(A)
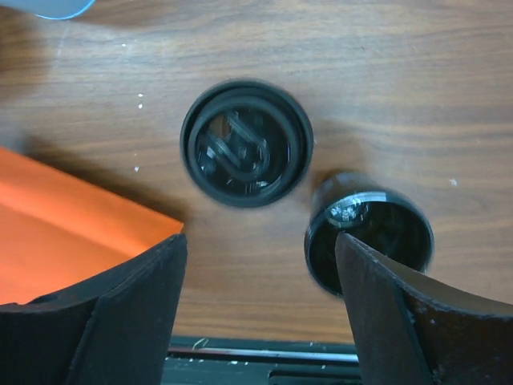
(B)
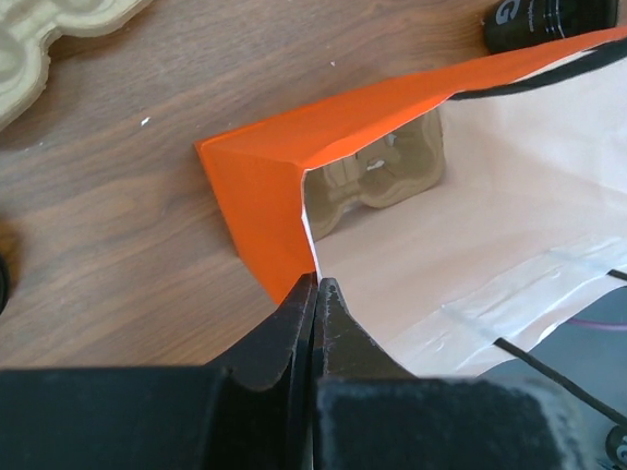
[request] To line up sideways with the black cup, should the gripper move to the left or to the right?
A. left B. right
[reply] B
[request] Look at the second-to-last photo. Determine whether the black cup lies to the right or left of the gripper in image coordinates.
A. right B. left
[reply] A
